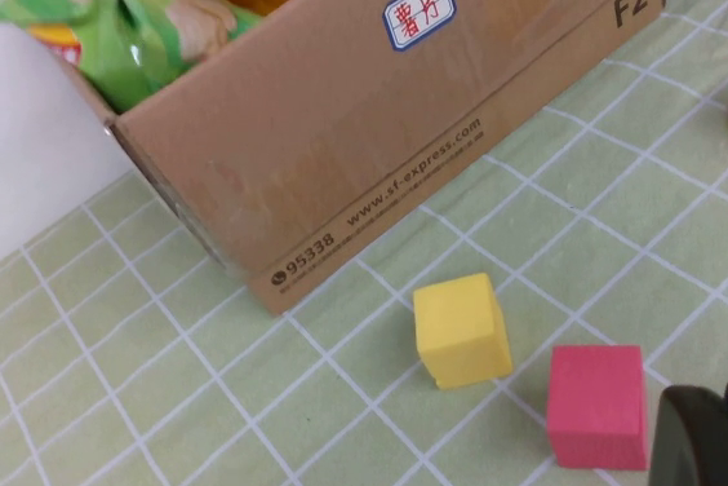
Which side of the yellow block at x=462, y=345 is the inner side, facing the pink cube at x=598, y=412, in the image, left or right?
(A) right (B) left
(A)
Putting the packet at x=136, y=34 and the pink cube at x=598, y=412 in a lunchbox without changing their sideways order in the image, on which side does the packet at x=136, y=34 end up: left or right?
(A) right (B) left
(B)
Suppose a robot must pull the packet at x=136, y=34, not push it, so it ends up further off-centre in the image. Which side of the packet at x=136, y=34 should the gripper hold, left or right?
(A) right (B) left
(B)
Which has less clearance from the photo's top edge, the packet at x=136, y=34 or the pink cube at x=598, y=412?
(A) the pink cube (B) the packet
(B)
